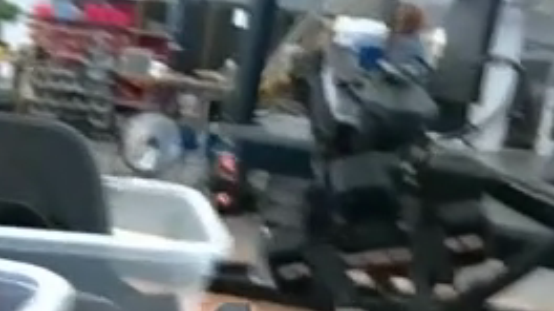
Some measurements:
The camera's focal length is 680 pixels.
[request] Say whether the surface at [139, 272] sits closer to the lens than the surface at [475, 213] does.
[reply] yes
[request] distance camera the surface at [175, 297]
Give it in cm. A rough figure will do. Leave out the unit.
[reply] 44
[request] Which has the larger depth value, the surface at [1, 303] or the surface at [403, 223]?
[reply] surface at [403, 223]
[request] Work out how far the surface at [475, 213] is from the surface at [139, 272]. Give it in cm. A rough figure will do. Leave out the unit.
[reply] 31
